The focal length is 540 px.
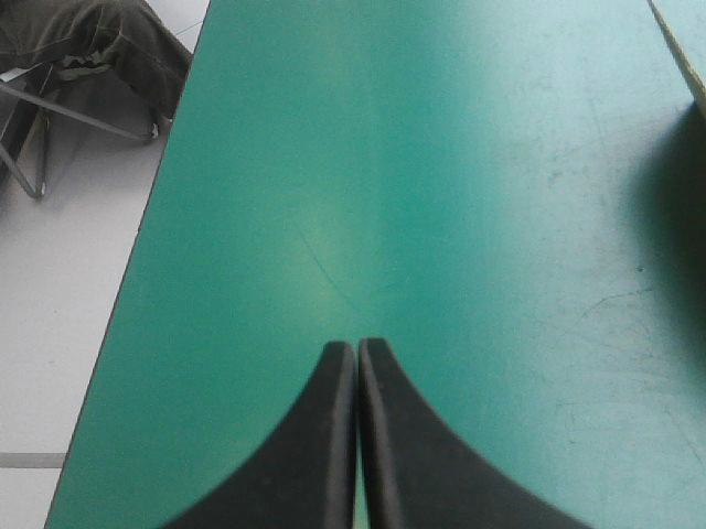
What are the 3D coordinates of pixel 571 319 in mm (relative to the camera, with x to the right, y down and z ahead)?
(120, 44, 295)

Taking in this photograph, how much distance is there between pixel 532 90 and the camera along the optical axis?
1.247 feet

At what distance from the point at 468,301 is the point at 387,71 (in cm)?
20.3

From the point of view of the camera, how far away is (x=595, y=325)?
0.953ft

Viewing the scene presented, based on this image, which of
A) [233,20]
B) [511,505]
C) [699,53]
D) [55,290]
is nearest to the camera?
[511,505]

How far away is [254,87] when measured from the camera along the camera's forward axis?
45.3 centimetres

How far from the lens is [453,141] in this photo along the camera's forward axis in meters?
0.375

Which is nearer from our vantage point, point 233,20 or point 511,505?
point 511,505

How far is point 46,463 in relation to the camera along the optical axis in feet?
4.514

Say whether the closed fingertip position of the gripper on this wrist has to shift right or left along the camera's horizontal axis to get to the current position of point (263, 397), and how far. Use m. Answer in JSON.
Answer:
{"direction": "left", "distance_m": 0.052}

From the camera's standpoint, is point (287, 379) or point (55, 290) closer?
point (287, 379)

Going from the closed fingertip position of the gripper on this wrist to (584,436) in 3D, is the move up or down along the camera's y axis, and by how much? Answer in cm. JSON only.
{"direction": "down", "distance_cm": 6.5}

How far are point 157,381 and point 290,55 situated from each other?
0.282 meters

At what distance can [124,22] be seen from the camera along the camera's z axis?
129.2 centimetres

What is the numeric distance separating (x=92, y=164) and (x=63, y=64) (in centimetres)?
52.6

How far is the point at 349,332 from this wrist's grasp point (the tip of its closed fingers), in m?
0.207

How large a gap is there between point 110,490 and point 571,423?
0.256 m

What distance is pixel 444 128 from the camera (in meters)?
0.383

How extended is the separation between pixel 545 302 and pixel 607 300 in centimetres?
3.1

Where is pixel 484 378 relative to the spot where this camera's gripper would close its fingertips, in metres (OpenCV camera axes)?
(0.071, 0.044, 0.172)

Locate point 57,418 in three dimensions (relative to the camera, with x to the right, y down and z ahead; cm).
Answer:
(-75.1, 46.9, 142.5)

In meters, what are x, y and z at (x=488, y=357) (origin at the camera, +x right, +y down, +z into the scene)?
(0.075, 0.065, 0.297)

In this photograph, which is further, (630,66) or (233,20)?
(233,20)

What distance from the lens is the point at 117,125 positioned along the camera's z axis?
1877mm

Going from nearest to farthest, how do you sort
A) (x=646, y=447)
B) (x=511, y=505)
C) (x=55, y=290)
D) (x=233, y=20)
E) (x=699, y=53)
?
(x=511, y=505) → (x=646, y=447) → (x=699, y=53) → (x=233, y=20) → (x=55, y=290)

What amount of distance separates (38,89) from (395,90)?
174.0 centimetres

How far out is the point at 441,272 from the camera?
32.9 cm
